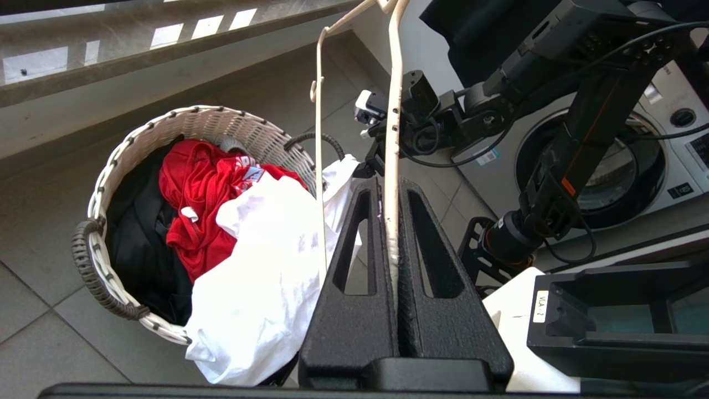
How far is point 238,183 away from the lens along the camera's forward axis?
0.560 meters

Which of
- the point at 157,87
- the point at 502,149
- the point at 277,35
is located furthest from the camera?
the point at 502,149

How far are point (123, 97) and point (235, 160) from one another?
32.0 centimetres

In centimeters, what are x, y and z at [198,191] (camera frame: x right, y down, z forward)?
(-22.9, -2.0, 52.5)

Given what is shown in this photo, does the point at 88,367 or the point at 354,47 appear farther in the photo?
the point at 354,47

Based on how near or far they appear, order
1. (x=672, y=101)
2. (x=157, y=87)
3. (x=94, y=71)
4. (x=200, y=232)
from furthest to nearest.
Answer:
(x=672, y=101), (x=157, y=87), (x=94, y=71), (x=200, y=232)

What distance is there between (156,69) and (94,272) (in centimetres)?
50.9

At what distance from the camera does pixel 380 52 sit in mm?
1515

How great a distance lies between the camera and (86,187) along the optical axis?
739 mm

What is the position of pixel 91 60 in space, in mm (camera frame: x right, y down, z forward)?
(-418, -231, 566)

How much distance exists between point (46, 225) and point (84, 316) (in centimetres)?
18.8

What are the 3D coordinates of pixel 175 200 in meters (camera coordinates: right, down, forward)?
(-0.258, -0.006, 0.519)

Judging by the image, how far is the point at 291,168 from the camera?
2.269 feet

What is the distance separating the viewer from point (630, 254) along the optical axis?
1.428m

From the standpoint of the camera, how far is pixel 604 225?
4.569 feet

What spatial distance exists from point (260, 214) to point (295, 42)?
2.704 ft

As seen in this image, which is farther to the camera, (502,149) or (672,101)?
(502,149)

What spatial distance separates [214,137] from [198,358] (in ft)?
1.213

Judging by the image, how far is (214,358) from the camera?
1.505ft

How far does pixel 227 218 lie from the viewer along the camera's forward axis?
50.3cm

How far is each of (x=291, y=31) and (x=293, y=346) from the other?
0.896 m

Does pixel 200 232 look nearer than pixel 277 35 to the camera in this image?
Yes

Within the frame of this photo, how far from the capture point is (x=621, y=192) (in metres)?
1.324
